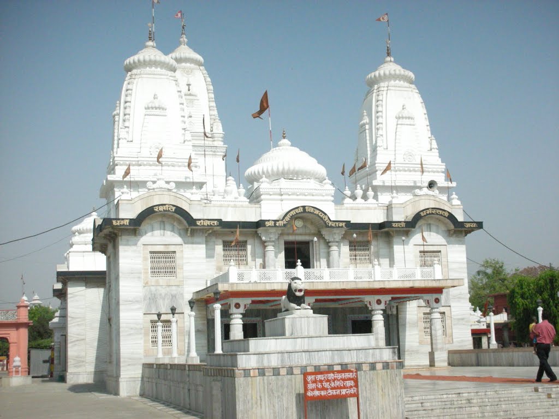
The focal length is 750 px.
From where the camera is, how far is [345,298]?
33.1 metres

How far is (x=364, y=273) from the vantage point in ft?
108

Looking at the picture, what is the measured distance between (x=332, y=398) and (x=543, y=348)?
6018mm

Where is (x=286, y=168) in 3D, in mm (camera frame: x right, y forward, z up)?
(344, 37625, 2047)

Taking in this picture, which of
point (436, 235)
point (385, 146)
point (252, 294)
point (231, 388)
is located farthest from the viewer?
point (385, 146)

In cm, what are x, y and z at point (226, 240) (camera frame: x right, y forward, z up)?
(-246, 3491, -144)

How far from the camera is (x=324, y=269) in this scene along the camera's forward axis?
104 ft

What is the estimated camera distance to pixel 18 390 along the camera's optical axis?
36875 millimetres

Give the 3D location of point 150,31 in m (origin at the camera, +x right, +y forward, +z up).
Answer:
(-7.76, 44.91, 10.71)

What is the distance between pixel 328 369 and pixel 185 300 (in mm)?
17577

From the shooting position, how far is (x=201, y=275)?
110ft

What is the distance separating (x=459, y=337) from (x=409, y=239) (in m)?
5.26

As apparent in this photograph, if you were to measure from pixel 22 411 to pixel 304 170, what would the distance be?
18970 mm

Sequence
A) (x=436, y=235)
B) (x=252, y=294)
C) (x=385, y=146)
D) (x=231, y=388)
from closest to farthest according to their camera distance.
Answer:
(x=231, y=388) < (x=252, y=294) < (x=436, y=235) < (x=385, y=146)

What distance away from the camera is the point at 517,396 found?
60.4 feet

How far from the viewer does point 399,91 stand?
149ft

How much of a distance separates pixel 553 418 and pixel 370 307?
48.8ft

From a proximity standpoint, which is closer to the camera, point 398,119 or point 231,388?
point 231,388

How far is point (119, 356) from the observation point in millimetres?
31812

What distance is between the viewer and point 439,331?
3388 cm

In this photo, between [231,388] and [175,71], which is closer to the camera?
[231,388]

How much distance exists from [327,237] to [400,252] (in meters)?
3.73

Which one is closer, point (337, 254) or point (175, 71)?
point (337, 254)
